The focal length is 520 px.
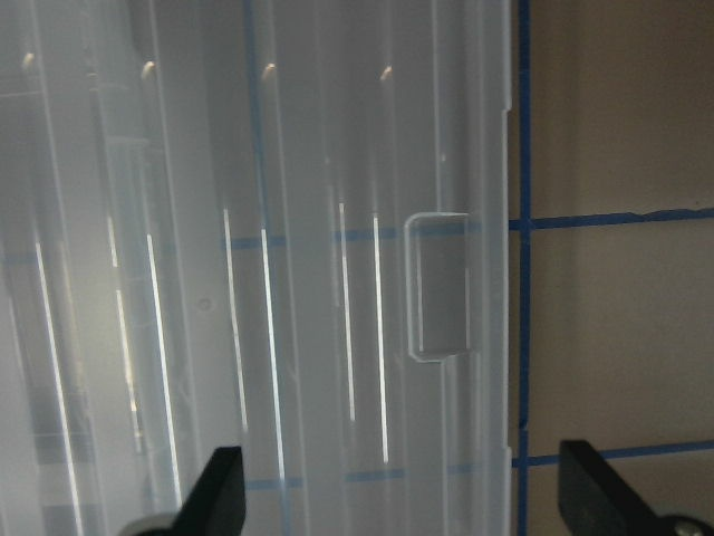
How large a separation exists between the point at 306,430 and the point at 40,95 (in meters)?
0.376

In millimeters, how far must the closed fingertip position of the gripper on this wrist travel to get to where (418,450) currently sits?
373

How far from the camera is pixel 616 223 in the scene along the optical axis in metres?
0.481

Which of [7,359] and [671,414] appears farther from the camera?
[671,414]

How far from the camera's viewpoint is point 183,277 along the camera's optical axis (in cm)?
47.1

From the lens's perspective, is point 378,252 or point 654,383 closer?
point 378,252

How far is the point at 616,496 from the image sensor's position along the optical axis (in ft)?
0.377

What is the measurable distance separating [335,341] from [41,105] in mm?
322

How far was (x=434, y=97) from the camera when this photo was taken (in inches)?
17.95

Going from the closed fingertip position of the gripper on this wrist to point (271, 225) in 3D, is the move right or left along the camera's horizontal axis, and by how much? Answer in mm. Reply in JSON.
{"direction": "left", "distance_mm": 91}

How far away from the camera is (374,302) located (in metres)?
0.484

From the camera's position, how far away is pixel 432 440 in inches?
20.04

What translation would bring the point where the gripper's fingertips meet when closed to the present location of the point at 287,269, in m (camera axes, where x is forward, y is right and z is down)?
(0.315, -0.078, -0.056)

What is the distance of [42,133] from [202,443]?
0.308 metres

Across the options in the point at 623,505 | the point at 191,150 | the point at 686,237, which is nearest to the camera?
the point at 623,505

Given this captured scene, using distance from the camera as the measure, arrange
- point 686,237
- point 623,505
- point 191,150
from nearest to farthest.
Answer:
point 623,505 < point 191,150 < point 686,237

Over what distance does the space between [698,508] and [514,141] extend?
0.428m

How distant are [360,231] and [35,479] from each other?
38.3cm

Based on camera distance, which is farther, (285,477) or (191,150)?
(285,477)

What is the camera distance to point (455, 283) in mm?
484

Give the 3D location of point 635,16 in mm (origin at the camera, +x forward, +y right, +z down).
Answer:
(451, 241, -220)

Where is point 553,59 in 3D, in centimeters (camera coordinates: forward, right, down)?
(45.5, 17.1, -18.3)

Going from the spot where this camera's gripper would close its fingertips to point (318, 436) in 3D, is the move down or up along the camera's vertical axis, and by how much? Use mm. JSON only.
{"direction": "down", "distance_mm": 105}

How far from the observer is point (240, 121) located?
1.483 ft

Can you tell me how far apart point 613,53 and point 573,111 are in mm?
59

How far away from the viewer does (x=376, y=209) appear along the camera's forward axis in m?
0.470

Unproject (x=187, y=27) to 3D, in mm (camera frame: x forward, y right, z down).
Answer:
(437, -144, -203)
